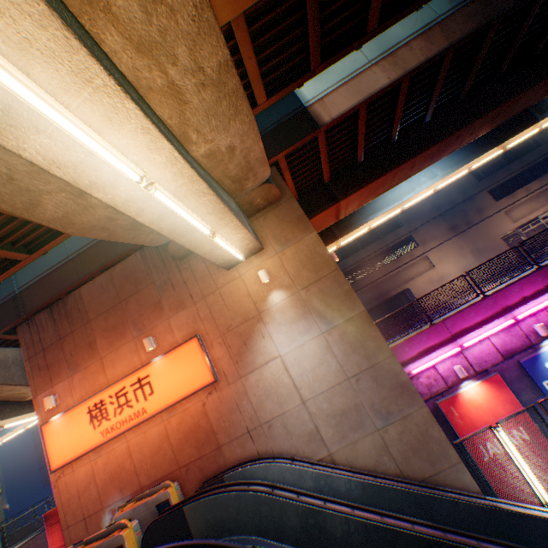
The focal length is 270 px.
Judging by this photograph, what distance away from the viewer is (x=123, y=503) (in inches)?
331

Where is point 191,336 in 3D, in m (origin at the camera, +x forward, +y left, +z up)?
(9.45, 2.85, -2.17)

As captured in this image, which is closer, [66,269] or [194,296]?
[194,296]

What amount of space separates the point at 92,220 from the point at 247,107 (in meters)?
3.78

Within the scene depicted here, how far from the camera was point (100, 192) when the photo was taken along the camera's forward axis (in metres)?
4.30

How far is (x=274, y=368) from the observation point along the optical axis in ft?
28.3

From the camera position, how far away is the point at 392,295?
3353 cm

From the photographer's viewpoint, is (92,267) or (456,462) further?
(92,267)

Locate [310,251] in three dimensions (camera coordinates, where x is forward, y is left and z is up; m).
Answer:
(9.12, -1.21, 0.76)

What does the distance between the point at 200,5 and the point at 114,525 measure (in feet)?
33.6

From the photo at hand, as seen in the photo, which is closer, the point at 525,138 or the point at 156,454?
the point at 156,454

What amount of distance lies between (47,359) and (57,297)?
2.44 meters

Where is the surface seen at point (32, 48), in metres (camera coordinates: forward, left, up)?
(2.57, 2.26, 2.11)

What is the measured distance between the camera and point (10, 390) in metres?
12.2

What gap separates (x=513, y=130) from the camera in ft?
55.8

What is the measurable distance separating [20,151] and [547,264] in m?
16.4

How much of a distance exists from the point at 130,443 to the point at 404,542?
8.33m

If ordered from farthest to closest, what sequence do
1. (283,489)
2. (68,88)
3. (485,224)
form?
(485,224)
(283,489)
(68,88)

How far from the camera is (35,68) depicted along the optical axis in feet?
8.84

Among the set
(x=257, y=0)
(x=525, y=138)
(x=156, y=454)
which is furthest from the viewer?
(x=525, y=138)

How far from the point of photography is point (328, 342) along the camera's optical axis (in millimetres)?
8430

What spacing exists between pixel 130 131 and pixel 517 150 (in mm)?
44122

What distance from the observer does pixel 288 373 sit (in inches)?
335
